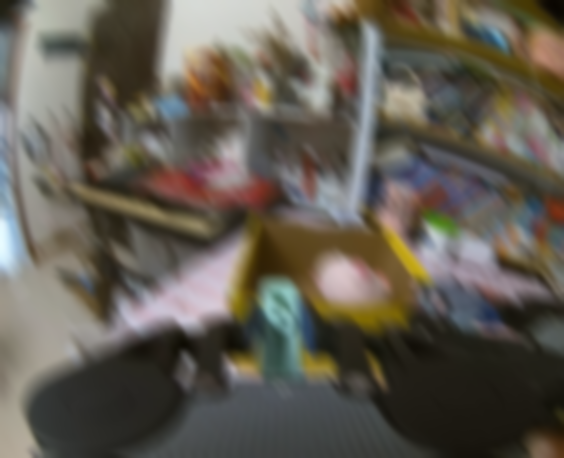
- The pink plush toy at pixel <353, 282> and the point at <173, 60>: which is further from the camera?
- The point at <173, 60>.
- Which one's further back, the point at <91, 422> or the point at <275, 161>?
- The point at <275, 161>.
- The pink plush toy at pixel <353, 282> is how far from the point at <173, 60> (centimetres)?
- 147.8cm.
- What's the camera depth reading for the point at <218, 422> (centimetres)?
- 4.6cm.
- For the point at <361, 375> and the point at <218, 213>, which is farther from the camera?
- The point at <218, 213>.
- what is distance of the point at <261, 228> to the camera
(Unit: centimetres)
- 43.5cm.
